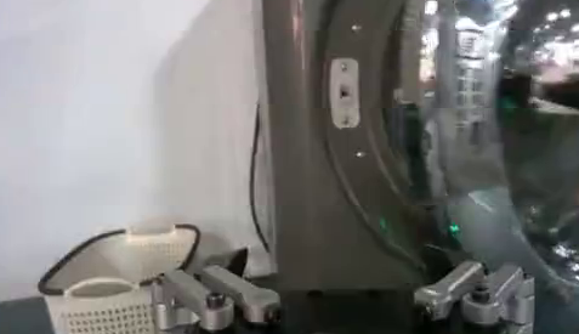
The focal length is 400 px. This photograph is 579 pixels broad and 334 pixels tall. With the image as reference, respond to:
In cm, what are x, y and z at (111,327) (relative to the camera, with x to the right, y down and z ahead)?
(-33.5, 30.3, 78.5)

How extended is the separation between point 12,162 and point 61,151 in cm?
12.7

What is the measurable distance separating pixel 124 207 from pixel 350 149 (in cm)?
89.9

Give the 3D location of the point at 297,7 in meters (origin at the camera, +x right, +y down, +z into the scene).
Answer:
(0.010, -0.181, 0.455)

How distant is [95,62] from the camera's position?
3.677 ft

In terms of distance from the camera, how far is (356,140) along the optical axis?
49.3cm

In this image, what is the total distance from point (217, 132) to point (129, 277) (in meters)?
0.449

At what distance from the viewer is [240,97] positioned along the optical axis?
3.877 ft

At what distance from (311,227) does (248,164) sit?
736mm

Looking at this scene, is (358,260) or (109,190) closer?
(358,260)

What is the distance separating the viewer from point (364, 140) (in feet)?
1.618

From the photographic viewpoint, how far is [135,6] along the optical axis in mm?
1110

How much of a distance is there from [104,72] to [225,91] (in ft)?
1.061

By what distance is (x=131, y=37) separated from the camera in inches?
44.14

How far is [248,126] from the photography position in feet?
3.931

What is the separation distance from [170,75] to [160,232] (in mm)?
435

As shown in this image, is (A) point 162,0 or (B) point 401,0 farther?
(A) point 162,0

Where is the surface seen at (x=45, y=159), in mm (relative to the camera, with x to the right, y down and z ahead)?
(-668, -20, 1150)

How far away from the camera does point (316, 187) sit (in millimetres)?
489

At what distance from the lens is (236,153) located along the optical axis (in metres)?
1.205
